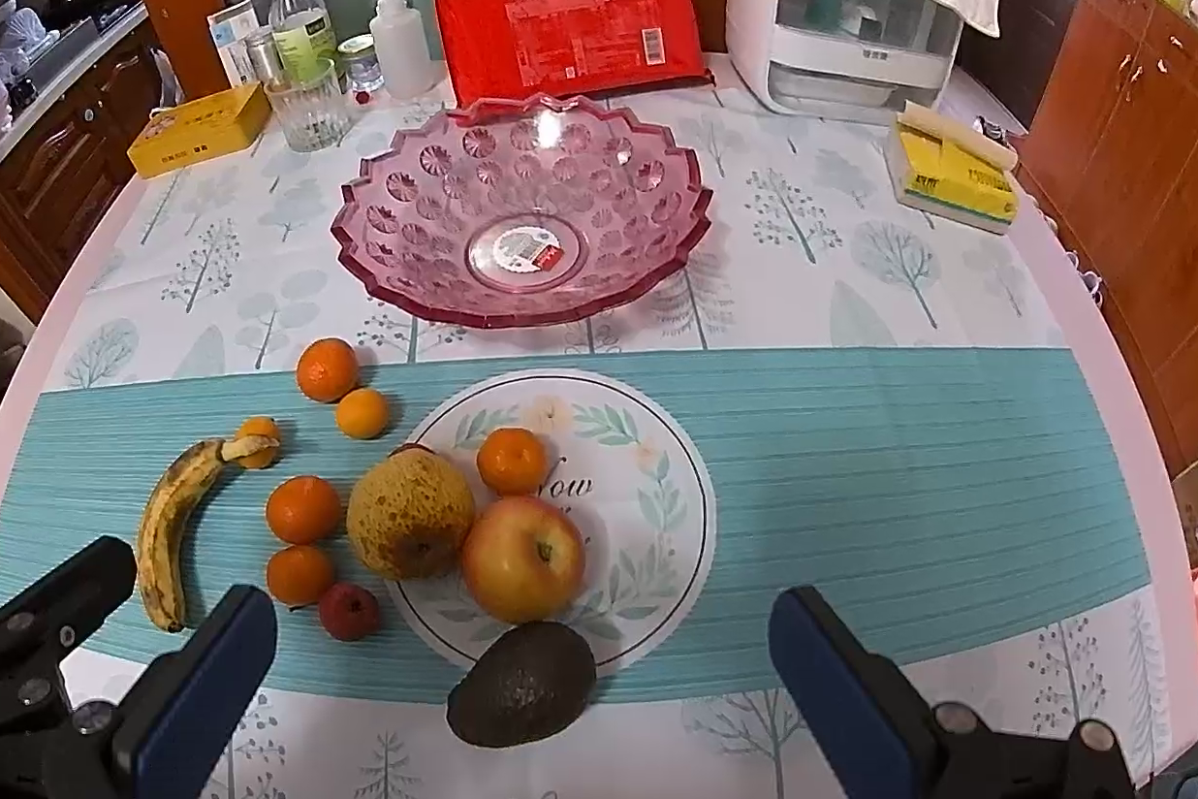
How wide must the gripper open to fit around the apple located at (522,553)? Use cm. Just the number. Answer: 6.2
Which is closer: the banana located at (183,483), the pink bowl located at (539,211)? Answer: banana
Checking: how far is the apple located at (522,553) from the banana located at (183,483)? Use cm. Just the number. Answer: 23.6
